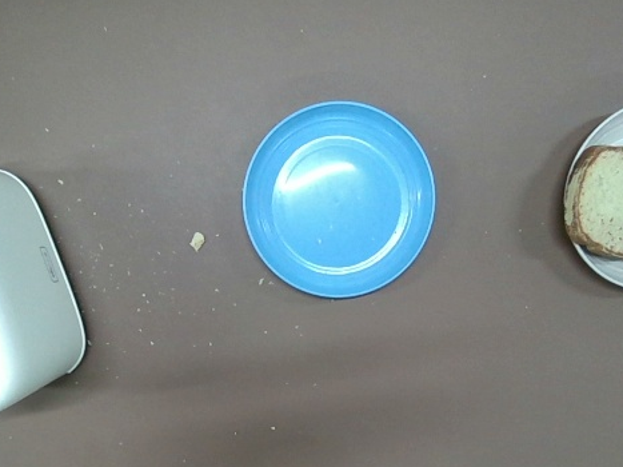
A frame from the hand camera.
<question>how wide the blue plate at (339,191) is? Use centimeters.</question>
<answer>19.6 centimeters</answer>
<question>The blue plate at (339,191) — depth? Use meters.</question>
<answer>0.542 meters</answer>
